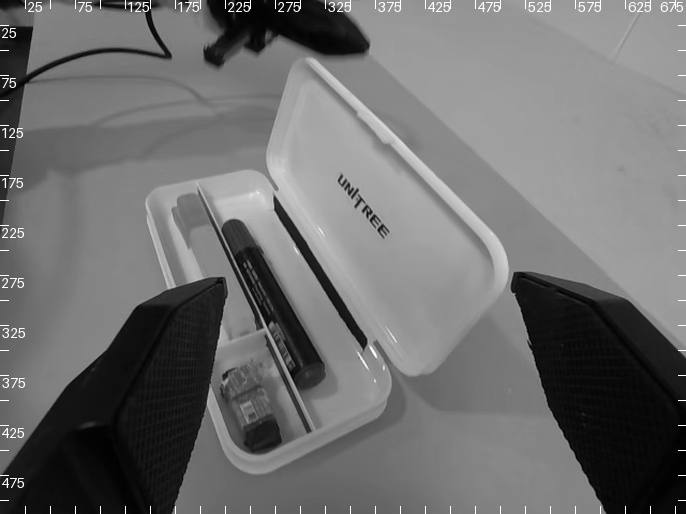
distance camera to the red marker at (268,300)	23.6 centimeters
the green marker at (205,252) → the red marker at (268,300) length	5.5 centimeters
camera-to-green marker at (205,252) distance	25.9 centimeters
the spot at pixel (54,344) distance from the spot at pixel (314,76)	20.7 centimeters
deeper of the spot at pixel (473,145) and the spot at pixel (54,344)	The spot at pixel (473,145)
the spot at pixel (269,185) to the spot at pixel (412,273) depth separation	9.9 centimeters
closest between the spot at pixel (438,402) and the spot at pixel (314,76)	The spot at pixel (438,402)
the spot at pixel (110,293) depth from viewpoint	24.2 centimeters
